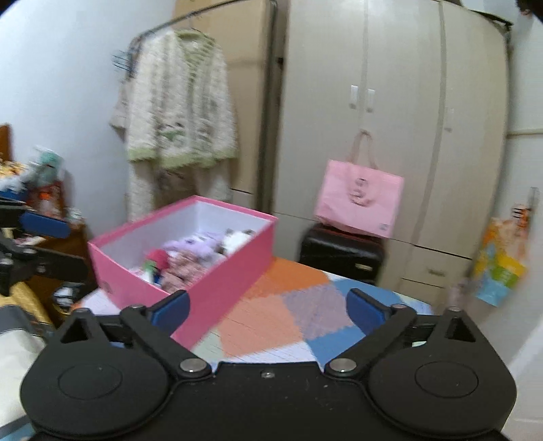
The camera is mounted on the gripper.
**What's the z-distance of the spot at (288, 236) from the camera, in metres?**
1.239 m.

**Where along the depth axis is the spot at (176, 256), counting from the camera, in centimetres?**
38.2 cm.

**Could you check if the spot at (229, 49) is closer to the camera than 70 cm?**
Nope.

